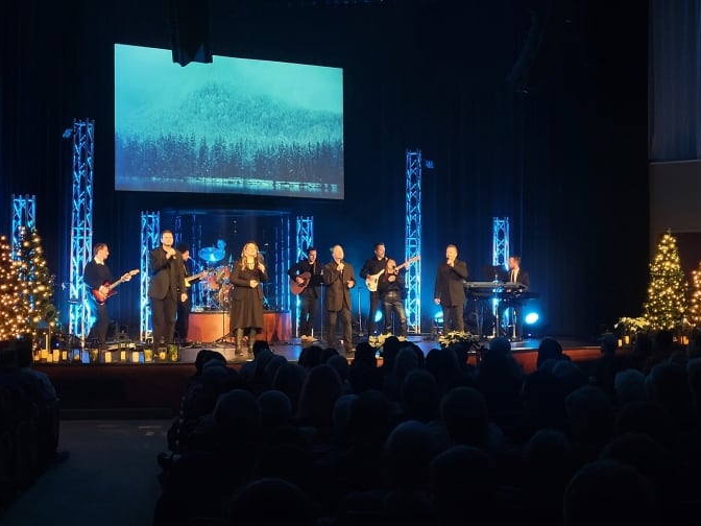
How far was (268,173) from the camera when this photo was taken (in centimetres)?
1569

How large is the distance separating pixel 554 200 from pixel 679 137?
273cm

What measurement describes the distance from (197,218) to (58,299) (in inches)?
116

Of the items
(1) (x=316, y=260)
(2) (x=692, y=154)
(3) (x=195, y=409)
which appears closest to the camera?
(3) (x=195, y=409)

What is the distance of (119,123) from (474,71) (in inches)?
275

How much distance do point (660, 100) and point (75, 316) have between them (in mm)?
11696

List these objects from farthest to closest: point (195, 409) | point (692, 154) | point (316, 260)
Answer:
point (692, 154), point (316, 260), point (195, 409)

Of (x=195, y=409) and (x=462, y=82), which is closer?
(x=195, y=409)

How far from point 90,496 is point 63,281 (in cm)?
843

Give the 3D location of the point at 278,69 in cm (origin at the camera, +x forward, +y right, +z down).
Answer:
(1577, -132, -353)

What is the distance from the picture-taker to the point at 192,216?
16021 mm

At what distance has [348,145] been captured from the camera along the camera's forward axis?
1711cm

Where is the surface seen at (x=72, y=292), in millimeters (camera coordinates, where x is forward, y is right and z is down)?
(13874, -4439, 475)

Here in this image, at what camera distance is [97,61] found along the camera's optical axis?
15068mm

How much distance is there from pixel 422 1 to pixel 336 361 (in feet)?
40.4

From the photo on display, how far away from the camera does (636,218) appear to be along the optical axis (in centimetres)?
1677

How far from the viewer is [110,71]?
15.2 meters

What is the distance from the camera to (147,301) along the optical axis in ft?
49.5

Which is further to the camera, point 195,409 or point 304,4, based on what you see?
point 304,4

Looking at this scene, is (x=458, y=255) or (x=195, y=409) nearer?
(x=195, y=409)

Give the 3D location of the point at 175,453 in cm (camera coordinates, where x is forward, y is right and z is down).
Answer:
(631, -127, 139)

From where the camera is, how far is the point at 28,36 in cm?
1442

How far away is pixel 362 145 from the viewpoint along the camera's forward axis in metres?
17.1
